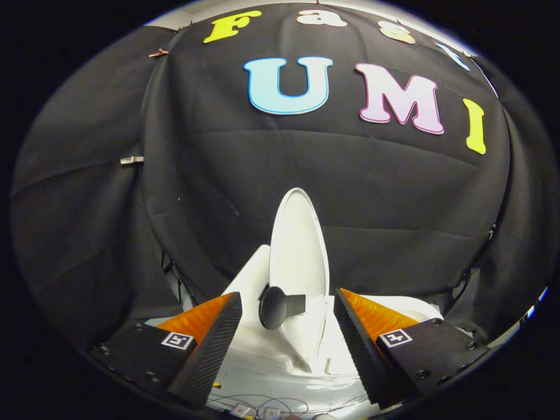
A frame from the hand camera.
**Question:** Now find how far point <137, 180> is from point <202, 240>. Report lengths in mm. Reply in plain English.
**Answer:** About 487 millimetres.

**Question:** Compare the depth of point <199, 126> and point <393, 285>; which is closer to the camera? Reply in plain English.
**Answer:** Pretty sure it's point <199, 126>.

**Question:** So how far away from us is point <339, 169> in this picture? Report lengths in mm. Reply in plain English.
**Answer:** About 645 millimetres from the camera.

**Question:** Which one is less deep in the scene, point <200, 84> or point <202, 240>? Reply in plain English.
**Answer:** The closer one is point <200, 84>.

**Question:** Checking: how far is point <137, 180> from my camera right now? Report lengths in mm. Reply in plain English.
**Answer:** The depth is 737 millimetres.

